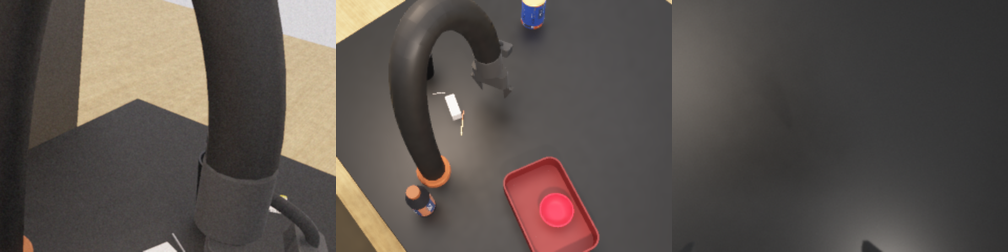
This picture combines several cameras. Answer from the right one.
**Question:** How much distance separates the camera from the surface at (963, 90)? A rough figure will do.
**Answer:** 0.16 meters

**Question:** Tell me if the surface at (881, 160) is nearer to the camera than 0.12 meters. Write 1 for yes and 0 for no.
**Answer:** 0

